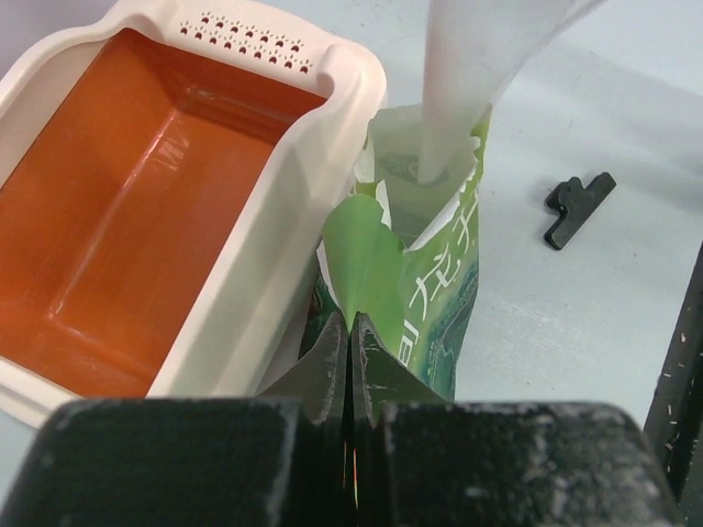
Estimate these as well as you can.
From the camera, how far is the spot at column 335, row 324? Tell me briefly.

It's 0.134 m away.

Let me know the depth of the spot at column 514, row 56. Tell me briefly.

The camera is 0.142 m from the spot at column 514, row 56.

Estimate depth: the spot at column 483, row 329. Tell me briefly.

The camera is 0.418 m from the spot at column 483, row 329.

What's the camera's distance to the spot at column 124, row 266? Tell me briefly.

Looks like 0.450 m.

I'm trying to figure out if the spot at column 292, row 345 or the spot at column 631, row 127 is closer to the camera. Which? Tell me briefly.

That's the spot at column 292, row 345.

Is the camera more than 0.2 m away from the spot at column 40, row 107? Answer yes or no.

yes

